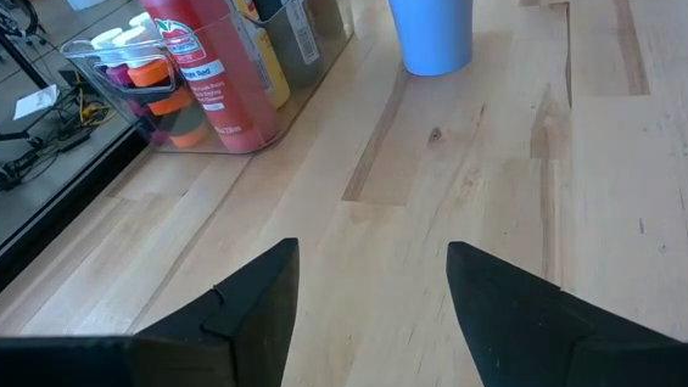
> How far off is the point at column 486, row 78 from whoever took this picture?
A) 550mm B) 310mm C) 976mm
B
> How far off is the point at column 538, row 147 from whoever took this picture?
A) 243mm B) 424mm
A
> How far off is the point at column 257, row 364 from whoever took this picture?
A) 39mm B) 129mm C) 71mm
C
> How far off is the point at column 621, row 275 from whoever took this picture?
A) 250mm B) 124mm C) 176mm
C
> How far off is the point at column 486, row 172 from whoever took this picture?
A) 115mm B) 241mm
B
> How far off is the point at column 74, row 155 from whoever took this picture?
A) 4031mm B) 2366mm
B
